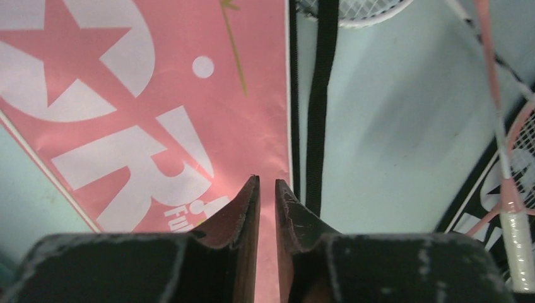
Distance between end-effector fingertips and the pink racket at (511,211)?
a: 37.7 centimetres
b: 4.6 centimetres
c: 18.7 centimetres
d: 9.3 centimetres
a

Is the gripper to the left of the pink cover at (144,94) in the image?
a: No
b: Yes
a

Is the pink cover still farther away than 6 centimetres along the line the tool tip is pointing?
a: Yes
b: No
a

